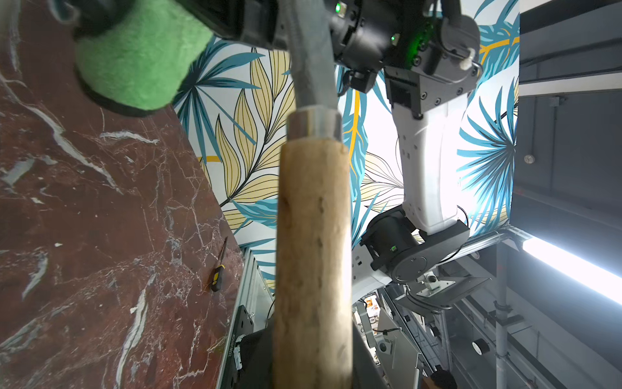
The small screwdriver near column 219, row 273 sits 449 millimeters from the camera.
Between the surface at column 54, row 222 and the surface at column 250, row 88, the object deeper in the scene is the surface at column 250, row 88.
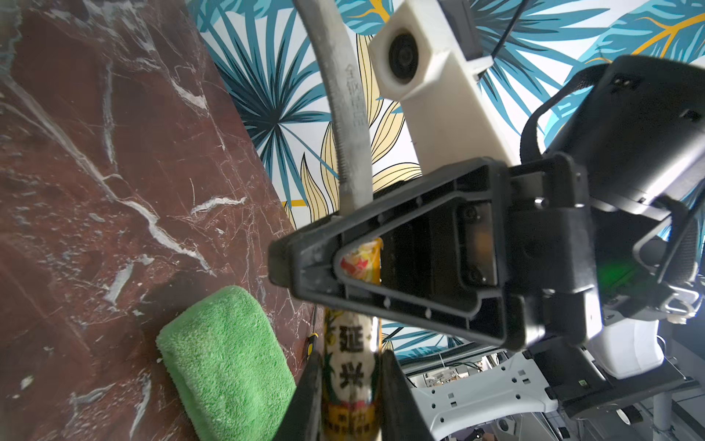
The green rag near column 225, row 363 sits 200 millimeters from the camera.
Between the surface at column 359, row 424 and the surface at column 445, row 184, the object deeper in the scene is the surface at column 445, row 184.
